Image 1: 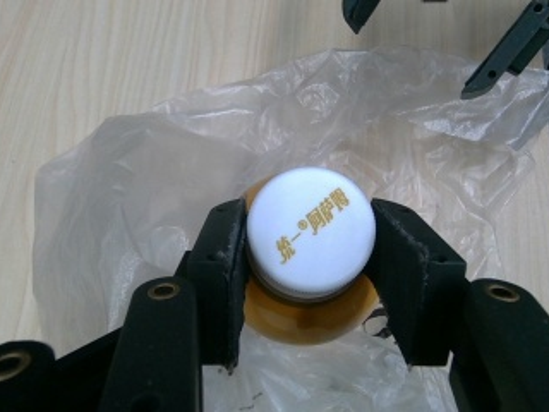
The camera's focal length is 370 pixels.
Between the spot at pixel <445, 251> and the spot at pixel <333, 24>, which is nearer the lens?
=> spot at pixel <445, 251>
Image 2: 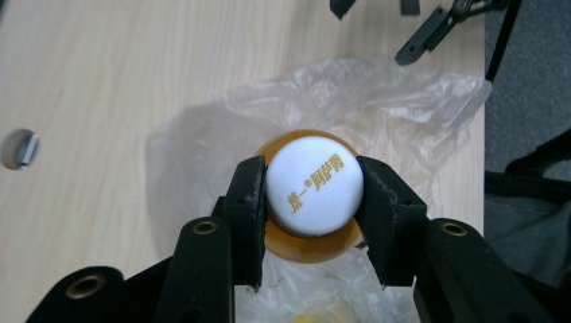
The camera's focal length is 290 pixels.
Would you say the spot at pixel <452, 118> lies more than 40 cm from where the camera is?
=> no
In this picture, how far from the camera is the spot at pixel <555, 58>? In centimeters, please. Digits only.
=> 98.8
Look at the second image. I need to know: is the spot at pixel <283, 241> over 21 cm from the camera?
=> no
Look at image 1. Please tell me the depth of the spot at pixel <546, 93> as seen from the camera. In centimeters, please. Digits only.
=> 21.5
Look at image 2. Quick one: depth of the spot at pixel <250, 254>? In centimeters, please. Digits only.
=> 7.6
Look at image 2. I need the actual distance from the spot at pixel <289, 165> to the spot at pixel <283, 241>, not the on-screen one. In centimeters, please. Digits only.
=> 2.7
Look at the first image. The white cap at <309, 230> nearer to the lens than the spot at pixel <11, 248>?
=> yes
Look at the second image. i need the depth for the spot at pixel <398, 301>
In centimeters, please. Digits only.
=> 22.7
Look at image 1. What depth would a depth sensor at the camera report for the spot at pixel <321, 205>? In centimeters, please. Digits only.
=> 8.9
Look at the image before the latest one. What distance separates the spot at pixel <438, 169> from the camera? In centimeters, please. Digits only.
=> 25.8
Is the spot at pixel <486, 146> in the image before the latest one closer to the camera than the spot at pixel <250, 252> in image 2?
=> no
